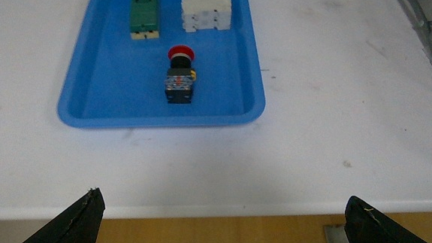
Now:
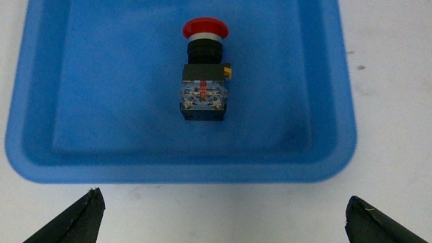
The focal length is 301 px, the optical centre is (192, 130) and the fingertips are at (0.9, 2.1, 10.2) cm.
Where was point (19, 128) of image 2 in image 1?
[67, 98]
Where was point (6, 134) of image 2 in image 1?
[59, 100]
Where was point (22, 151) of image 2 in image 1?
[68, 110]
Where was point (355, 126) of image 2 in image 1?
[264, 97]
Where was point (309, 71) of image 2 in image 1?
[242, 76]
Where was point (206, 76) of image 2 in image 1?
[181, 73]
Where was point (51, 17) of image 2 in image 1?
[90, 46]
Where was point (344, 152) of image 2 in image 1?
[259, 108]
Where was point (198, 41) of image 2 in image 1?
[177, 57]
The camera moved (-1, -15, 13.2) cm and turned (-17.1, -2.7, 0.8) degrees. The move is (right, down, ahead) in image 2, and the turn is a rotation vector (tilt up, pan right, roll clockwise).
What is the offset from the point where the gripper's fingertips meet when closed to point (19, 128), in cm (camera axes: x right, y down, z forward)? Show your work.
In image 1: (67, 98)
Lens distortion: small
Corrected for the turn = (67, 98) rotated by (17.1, 2.7, -0.8) degrees = (73, 5)
Shift in y = 5 - 128 = -123 px
Pixels from centre = 5 - 130 = -125 px
Depth = (focal length * move down - pixels from centre * move ahead) / shift = (301 * (-15) - (-125) * 13.2) / (-123) = (-4515 - (-1650)) / (-123) = -2865 / (-123) = 23.3 cm
Right of the camera = (x - centre x) * depth / focal length = (19 - 192) * 23.3 / 301 = -13.4 cm
Down from the camera = (y - centre y) * depth / focal length = (128 - 130) * 23.3 / 301 = -0.2 cm
From the fingertips = (right, down, depth) - fingertips = (-13.4, -0.2, 23.3) - (0.9, 2.1, 10.2) = (-14.3, -2.3, 13.1) cm
Between the fingers? no
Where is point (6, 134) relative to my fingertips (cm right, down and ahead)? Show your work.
In image 1: (59, 100)
Lens distortion: small
Corrected for the turn = (59, 100) rotated by (17.1, 2.7, -0.8) degrees = (65, 7)
Shift in y = 7 - 134 = -127 px
Pixels from centre = 7 - 130 = -123 px
Depth = (focal length * move down - pixels from centre * move ahead) / shift = (301 * (-15) - (-123) * 13.2) / (-127) = (-4515 - (-1623.6)) / (-127) = -2891.4 / (-127) = 22.8 cm
Right of the camera = (x - centre x) * depth / focal length = (6 - 192) * 22.8 / 301 = -14.1 cm
Down from the camera = (y - centre y) * depth / focal length = (134 - 130) * 22.8 / 301 = 0.3 cm
From the fingertips = (right, down, depth) - fingertips = (-14.1, 0.3, 22.8) - (0.9, 2.1, 10.2) = (-15.0, -1.8, 12.6) cm
Between the fingers? no
